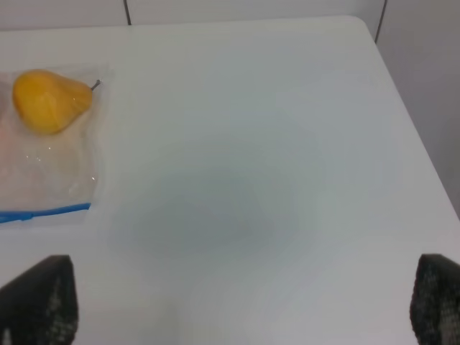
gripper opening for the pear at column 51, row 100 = 8.0 centimeters
